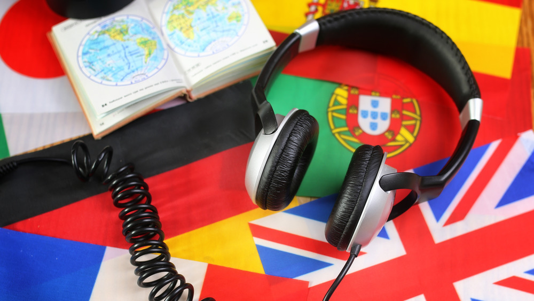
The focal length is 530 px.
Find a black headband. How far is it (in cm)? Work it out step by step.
Location: (404, 48)
Edge pixels: (300, 27), (478, 128)
Span in the image = √((478 − 300)² + (128 − 27)²) = 205 px
Actual span ≈ 16.8 cm
Distance from the camera = focal length × actual span / span in the image = 530 × 16.8 / 205 = 43.4 cm
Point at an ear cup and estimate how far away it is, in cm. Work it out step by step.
Location: (353, 195)
Edge pixels: (334, 245), (371, 146)
Span in the image = √((371 − 334)² + (245 − 146)²) = 106 px
Actual span ≈ 7.2 cm
Distance from the camera = focal length × actual span / span in the image = 530 × 7.2 / 106 = 36.0 cm
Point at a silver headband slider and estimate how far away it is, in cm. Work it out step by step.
Location: (308, 35)
Edge pixels: (303, 52), (312, 20)
Span in the image = √((312 − 303)² + (52 − 20)²) = 33 px
Actual span ≈ 2.8 cm
Distance from the camera = focal length × actual span / span in the image = 530 × 2.8 / 33 = 45.0 cm
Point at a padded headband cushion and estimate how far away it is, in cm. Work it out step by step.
Location: (403, 46)
Edge pixels: (326, 15), (477, 84)
Span in the image = √((477 − 326)² + (84 − 15)²) = 166 px
Actual span ≈ 13.9 cm
Distance from the camera = focal length × actual span / span in the image = 530 × 13.9 / 166 = 44.4 cm
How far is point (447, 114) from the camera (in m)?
0.47
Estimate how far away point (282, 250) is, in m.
0.42
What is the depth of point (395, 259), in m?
0.42
